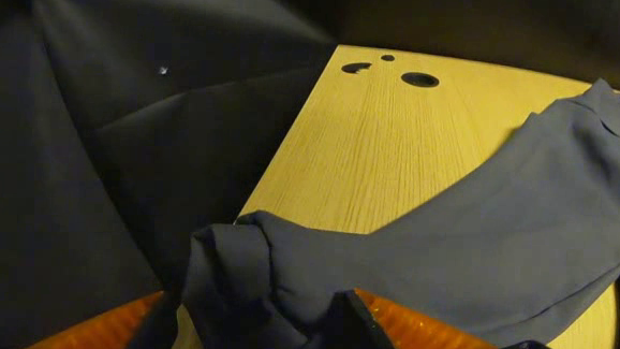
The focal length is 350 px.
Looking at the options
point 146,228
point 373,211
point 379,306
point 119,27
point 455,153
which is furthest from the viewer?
point 146,228

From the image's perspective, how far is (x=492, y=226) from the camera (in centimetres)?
23.3

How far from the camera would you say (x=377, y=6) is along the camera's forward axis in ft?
1.545

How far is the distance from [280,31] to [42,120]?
1.262ft

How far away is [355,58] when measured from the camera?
0.518 metres

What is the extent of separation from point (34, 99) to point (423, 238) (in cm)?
46.5

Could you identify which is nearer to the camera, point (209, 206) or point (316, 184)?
point (316, 184)

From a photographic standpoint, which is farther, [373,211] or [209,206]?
[209,206]

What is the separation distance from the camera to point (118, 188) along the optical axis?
460 millimetres

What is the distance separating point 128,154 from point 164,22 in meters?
0.227

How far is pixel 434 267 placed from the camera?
20.1 centimetres

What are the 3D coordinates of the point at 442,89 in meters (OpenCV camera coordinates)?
(0.182, -0.124, 0.426)

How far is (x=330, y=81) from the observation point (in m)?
0.447

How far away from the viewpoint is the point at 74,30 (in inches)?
13.15

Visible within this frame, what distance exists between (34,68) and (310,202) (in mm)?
394

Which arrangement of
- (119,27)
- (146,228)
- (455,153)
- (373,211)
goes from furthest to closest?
(146,228) → (119,27) → (455,153) → (373,211)

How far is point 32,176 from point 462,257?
1.568 feet

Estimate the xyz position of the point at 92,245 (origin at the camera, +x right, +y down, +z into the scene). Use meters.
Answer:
(-0.313, 0.127, 0.423)

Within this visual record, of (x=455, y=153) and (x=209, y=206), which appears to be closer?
(x=455, y=153)

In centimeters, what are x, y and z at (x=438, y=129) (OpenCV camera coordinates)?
(13.8, -5.1, 34.7)

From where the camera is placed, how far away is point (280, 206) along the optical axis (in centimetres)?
25.5

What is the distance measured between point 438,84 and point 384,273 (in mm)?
348

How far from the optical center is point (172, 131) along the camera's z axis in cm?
48.0
